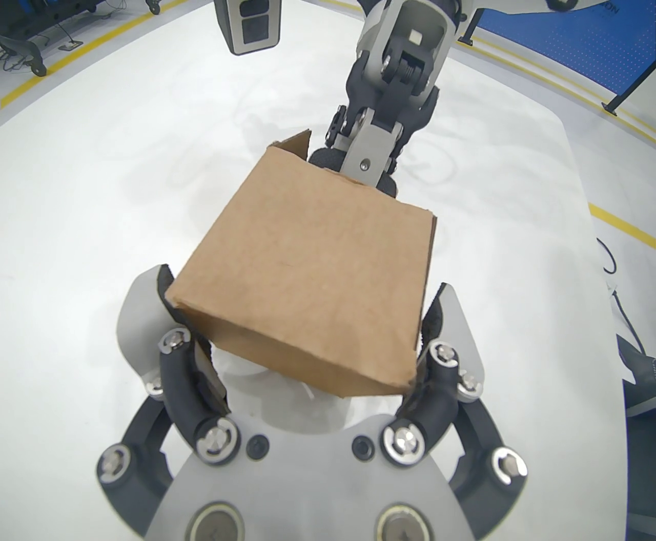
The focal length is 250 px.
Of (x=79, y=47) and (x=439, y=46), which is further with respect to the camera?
(x=79, y=47)

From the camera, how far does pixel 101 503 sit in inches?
4.00

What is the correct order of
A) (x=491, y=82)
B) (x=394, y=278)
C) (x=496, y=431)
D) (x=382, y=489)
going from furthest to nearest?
1. (x=491, y=82)
2. (x=394, y=278)
3. (x=496, y=431)
4. (x=382, y=489)

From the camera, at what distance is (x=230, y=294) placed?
0.08 meters

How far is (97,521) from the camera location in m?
0.10

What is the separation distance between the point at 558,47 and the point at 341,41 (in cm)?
317.5

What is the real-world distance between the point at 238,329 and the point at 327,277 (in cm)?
3.7

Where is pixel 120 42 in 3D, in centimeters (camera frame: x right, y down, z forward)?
(-121.3, -145.8, 137.3)

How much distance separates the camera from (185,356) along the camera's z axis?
7.7 centimetres

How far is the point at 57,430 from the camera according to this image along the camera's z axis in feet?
0.36

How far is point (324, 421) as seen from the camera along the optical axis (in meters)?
0.14

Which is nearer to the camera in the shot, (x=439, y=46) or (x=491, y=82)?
(x=439, y=46)

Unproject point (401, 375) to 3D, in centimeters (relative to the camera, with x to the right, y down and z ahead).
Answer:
(3.0, 3.4, 8.3)

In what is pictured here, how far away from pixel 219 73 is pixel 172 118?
93 millimetres

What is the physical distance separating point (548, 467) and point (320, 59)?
1.529 ft

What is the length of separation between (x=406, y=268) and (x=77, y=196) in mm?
230

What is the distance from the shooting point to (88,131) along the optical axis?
19.9cm

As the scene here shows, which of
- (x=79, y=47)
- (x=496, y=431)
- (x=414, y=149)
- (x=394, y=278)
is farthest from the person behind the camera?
(x=79, y=47)

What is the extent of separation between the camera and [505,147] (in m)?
0.30

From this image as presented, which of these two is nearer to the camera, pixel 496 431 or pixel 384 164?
pixel 496 431

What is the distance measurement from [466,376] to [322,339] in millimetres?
51

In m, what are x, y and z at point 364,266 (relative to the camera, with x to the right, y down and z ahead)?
(0.020, -0.004, 0.099)

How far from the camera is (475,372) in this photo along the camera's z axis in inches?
3.29
